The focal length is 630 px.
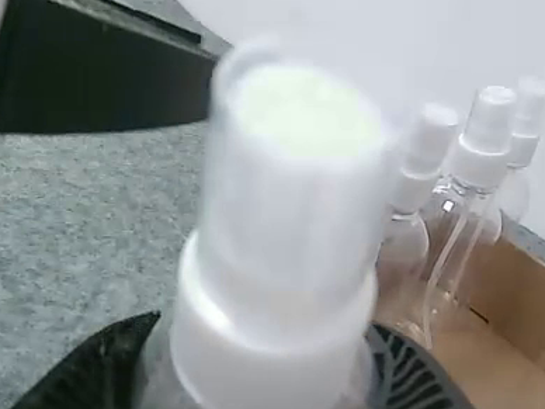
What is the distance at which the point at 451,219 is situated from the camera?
0.300 meters

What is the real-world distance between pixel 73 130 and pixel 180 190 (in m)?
0.299

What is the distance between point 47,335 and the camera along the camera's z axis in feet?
0.931

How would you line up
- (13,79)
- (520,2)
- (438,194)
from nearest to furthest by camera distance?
(13,79)
(438,194)
(520,2)

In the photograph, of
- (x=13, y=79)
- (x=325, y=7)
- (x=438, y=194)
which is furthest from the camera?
(x=325, y=7)

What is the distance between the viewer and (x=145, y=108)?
117 mm

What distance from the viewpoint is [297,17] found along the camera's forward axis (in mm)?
595

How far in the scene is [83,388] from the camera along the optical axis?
0.319 feet

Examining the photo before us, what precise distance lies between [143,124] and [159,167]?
31.1 cm

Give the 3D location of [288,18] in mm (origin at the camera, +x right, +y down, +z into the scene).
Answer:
(15, -177, 603)

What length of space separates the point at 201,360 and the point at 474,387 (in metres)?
0.265

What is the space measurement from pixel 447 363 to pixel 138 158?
23.5 centimetres

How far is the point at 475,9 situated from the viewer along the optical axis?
475mm

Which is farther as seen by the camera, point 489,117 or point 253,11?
point 253,11

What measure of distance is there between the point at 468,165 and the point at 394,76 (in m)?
0.280

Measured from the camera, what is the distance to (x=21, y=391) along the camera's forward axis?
0.843 feet

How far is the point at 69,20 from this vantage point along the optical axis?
0.100m

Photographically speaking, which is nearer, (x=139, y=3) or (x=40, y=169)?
(x=40, y=169)

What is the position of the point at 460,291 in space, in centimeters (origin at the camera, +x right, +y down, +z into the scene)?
(11.1, 5.2, 37.8)

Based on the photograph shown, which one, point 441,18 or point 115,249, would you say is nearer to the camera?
point 115,249

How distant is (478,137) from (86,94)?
196 millimetres

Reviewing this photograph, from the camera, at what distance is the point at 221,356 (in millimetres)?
99

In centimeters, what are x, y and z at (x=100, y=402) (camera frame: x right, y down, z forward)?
(-2.6, 3.0, 9.6)
